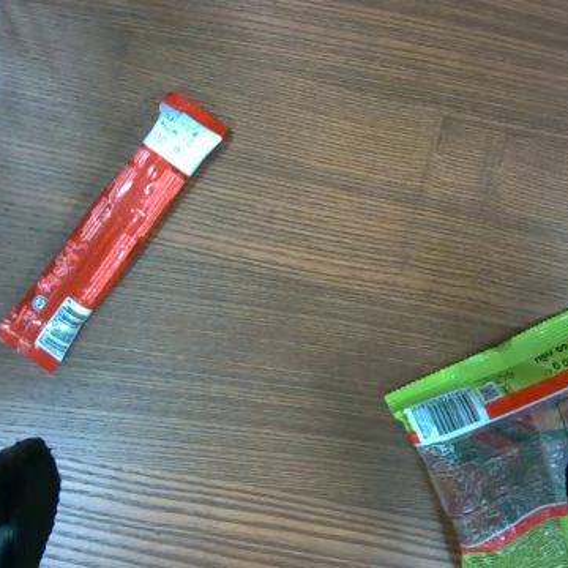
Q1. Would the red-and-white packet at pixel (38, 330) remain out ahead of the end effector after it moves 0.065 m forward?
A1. Yes.

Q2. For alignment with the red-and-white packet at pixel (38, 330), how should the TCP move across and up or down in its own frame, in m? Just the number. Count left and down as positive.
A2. 0.137, 0.060

